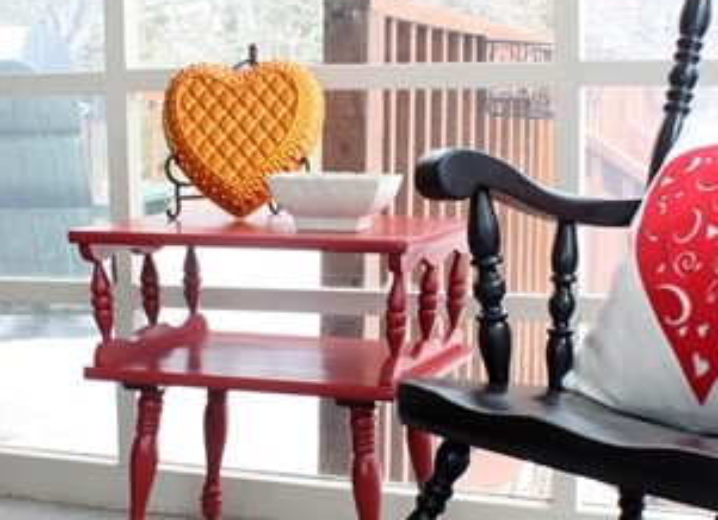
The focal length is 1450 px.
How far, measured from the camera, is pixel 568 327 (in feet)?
6.19

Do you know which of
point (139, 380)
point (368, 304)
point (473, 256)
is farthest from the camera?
point (368, 304)

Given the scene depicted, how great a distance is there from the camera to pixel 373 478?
6.94 ft

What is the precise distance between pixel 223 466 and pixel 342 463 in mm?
228

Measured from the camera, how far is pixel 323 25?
253 centimetres

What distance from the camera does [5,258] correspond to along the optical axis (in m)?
2.77

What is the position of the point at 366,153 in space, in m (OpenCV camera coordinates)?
(0.01, -0.18, 2.54)

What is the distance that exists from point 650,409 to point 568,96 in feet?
2.56

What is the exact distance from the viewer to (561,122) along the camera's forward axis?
238cm

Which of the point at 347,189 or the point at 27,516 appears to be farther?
the point at 27,516

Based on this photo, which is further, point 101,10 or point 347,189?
point 101,10

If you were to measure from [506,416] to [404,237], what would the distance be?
0.49 metres

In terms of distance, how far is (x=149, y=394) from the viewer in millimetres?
2171

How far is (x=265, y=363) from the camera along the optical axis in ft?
7.24

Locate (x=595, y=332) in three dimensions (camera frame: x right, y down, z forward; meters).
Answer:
(0.29, 0.09, 1.82)

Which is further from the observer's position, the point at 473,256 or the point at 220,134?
the point at 220,134

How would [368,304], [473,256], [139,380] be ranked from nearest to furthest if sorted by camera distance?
[473,256], [139,380], [368,304]

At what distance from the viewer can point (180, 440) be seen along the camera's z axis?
2717mm

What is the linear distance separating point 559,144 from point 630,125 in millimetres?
117

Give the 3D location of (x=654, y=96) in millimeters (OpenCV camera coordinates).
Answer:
(469, -259, 2361)

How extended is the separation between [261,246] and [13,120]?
88 cm

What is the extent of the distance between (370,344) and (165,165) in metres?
0.44

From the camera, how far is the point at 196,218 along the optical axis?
2.35 metres
